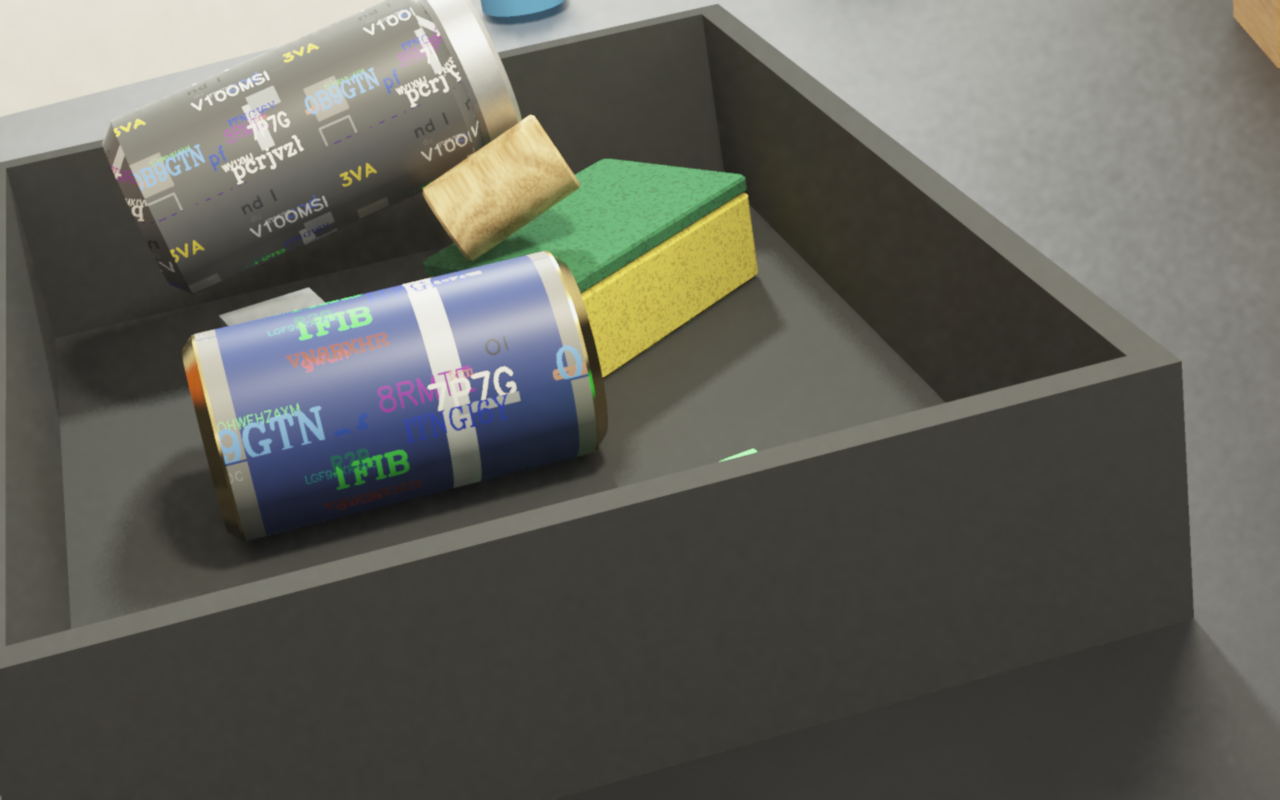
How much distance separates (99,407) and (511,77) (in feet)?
0.692

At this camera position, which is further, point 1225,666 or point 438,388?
point 438,388

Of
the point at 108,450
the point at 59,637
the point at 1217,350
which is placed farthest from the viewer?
the point at 108,450

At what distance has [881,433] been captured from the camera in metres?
0.534

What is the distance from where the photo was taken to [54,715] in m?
0.502

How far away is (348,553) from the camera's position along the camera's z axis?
673mm

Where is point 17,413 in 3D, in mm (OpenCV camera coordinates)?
(-186, 4, 658)

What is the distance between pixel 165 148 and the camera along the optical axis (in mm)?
734

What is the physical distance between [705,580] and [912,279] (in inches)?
8.05

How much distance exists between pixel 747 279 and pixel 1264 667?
1.011 feet

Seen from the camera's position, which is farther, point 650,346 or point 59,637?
point 650,346

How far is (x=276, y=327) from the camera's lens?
26.39 inches

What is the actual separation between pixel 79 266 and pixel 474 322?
26.1 centimetres

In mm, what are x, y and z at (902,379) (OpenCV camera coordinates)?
(86, -7, 724)

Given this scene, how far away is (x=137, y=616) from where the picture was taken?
19.95 inches

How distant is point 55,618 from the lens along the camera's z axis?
2.037 ft

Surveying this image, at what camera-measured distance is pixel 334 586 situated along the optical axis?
508 mm
